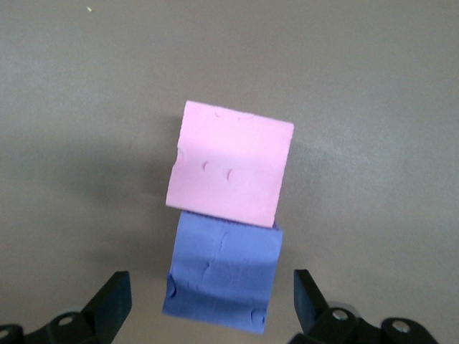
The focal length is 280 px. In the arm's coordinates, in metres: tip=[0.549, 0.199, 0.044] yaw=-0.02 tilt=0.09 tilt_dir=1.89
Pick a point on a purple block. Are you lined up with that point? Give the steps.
Purple block: pixel (220, 271)
Where the gripper would land: (212, 274)
Error right in the picture ~ 0.005 m
Error up in the picture ~ 0.004 m
Picture right, in the arm's axes = (cos(yaw), sin(yaw)) = (cos(-0.02), sin(-0.02)) = (1.000, -0.020)
Picture up, in the arm's axes = (-sin(yaw), cos(yaw)) = (0.020, 1.000)
Move = error right * picture right + error up * picture up = 0.005 * (1.000, -0.020) + 0.004 * (0.020, 1.000) = (0.005, 0.004) m
Goal = tip + move = (0.549, 0.199) + (0.005, 0.004) = (0.554, 0.203) m
Length of the move = sqrt(0.005**2 + 0.004**2) = 0.006 m
Lined up (within 0.02 m)? 0.006 < 0.02, so yes
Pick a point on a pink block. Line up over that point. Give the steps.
Pink block: pixel (229, 163)
Where the gripper would land: (212, 274)
Error right in the picture ~ 0.011 m
Error up in the picture ~ 0.066 m
Picture right, in the arm's axes = (cos(yaw), sin(yaw)) = (cos(-0.02), sin(-0.02)) = (1.000, -0.020)
Picture up, in the arm's axes = (-sin(yaw), cos(yaw)) = (0.020, 1.000)
Move = error right * picture right + error up * picture up = 0.011 * (1.000, -0.020) + 0.066 * (0.020, 1.000) = (0.012, 0.066) m
Goal = tip + move = (0.549, 0.199) + (0.012, 0.066) = (0.561, 0.265) m
Length of the move = sqrt(0.012**2 + 0.066**2) = 0.067 m
Lined up before the move (within 0.02 m)? 0.067 >= 0.02, so no
